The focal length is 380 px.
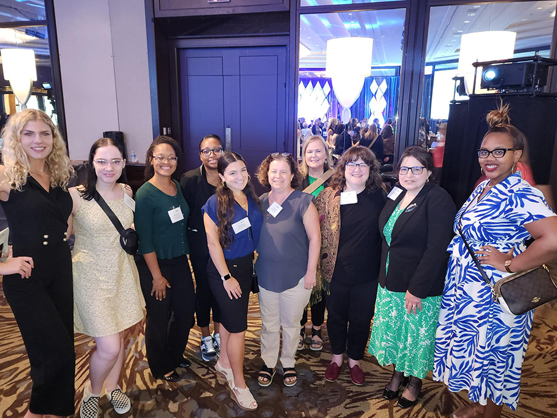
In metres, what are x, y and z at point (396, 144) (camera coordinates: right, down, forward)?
(1.41, -0.77, 4.59)

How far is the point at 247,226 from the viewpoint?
222cm

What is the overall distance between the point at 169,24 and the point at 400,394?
201 inches

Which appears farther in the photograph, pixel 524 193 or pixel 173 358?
pixel 173 358

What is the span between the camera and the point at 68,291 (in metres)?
1.99

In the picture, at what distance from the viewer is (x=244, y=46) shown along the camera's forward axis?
5.25 meters

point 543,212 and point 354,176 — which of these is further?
point 354,176

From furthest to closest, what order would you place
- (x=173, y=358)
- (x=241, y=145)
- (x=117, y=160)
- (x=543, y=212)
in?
(x=241, y=145)
(x=173, y=358)
(x=117, y=160)
(x=543, y=212)

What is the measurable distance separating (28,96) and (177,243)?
548 cm

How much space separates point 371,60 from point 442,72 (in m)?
0.79

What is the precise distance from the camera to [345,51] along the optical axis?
4.45m

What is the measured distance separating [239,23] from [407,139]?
269cm

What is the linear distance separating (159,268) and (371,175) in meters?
1.42

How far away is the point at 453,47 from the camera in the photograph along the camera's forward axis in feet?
13.9

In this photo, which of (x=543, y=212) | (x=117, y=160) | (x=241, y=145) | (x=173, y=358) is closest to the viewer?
(x=543, y=212)

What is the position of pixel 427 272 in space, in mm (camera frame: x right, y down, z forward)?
(808, 341, 2077)

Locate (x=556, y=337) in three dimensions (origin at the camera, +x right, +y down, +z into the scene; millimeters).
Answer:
(2290, 1057, 3173)

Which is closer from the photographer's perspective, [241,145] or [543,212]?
[543,212]

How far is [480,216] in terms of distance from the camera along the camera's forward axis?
1902 mm

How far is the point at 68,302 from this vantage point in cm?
200

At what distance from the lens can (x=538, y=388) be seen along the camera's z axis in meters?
2.55

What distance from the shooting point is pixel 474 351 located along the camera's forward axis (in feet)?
6.65

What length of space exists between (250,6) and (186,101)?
1.65 meters
